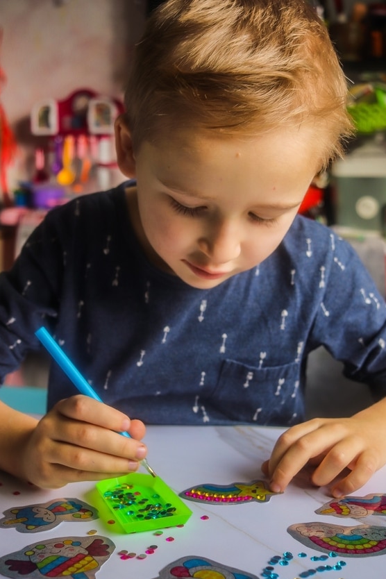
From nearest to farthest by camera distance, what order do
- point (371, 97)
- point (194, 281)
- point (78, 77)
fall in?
point (194, 281)
point (371, 97)
point (78, 77)

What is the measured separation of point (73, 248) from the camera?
33.9 inches

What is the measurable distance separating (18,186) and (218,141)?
2410 millimetres

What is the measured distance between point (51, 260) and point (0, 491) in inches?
13.9

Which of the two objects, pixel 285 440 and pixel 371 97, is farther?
pixel 371 97

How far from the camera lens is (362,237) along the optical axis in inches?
85.0

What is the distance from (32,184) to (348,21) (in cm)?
134

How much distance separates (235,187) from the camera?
55cm

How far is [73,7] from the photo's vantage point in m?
2.65

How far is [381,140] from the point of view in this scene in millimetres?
2372

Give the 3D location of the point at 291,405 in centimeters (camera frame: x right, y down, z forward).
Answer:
(13, 15, 91)

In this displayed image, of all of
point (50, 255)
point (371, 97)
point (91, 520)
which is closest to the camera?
point (91, 520)

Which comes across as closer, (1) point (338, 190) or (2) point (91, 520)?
(2) point (91, 520)

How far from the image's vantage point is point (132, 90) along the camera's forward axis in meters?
0.70

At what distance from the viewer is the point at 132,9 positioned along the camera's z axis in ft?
8.44

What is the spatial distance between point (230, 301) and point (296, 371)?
13 cm

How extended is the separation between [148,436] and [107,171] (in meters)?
2.07

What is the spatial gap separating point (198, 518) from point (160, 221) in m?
0.26

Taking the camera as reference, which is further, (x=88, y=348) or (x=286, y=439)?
(x=88, y=348)

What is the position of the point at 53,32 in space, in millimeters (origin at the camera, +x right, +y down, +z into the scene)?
(-564, -1037, 2696)

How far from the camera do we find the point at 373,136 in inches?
93.1

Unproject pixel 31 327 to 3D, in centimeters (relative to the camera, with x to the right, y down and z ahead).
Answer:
(-20, 5, 81)

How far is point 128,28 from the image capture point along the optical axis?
8.52 feet
